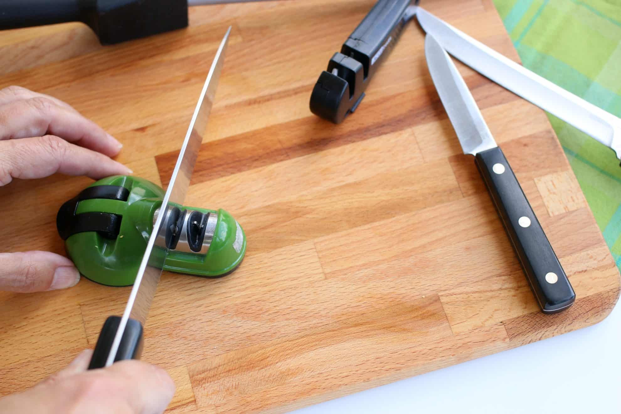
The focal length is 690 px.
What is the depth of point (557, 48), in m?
0.496
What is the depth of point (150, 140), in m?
0.453
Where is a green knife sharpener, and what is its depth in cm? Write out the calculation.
Location: (129, 230)
Opposite edges: (56, 220), (245, 246)
Span in pixels = sqrt((245 - 56)^2 + (246 - 220)^2) = 191 px
Real span: about 11.0 cm
Depth = focal length * real span / span in pixels = 690 * 11.0 / 191 = 39.7 cm
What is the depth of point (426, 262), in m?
0.422
